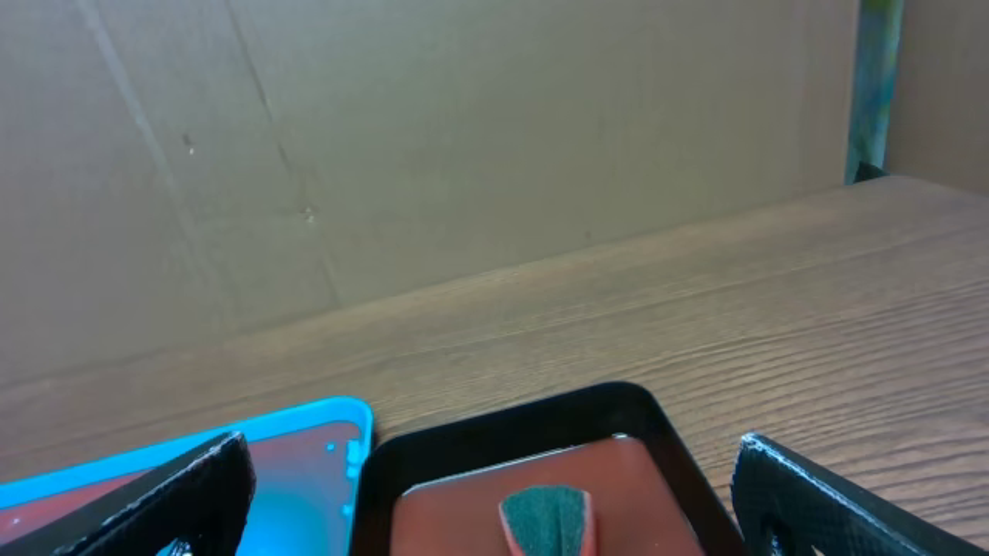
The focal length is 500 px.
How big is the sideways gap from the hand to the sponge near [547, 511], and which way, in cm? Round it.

It's 3 cm to the right.

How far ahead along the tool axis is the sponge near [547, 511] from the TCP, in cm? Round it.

About 12 cm.

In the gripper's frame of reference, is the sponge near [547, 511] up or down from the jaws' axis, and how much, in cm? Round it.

It's 15 cm down.

